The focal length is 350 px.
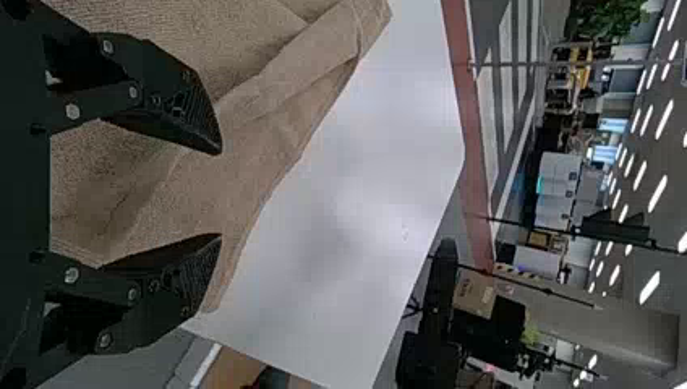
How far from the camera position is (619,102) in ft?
30.319

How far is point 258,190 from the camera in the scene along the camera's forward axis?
32.2cm

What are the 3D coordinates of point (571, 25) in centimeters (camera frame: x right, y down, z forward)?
(537.8, -397.4, 821.0)

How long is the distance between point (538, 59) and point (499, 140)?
246.2cm

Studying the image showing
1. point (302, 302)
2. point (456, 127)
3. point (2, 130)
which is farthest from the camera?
point (456, 127)

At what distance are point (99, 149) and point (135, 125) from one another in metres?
0.073

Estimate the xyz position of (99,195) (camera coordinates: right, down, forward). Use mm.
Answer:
(-151, 1, 215)

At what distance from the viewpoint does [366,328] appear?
572 millimetres

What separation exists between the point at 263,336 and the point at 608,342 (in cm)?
668.9

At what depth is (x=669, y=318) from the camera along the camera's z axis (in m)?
5.137

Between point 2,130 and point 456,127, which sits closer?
point 2,130

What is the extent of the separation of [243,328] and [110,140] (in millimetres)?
212

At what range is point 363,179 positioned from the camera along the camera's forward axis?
18.95 inches

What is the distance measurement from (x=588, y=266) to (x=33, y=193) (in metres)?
12.342

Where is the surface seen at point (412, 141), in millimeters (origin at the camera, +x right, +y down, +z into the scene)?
(116, -86, 593)

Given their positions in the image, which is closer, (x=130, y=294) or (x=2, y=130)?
(x=2, y=130)

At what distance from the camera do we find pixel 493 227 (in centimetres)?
592.2

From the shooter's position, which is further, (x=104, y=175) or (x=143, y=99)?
(x=104, y=175)

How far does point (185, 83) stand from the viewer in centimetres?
16.3

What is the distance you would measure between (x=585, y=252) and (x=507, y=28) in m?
8.404

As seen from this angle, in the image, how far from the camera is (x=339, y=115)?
40.9 cm

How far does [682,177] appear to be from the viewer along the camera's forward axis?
20.615 ft

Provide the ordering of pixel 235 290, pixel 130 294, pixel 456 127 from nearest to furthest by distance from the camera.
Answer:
pixel 130 294 → pixel 235 290 → pixel 456 127
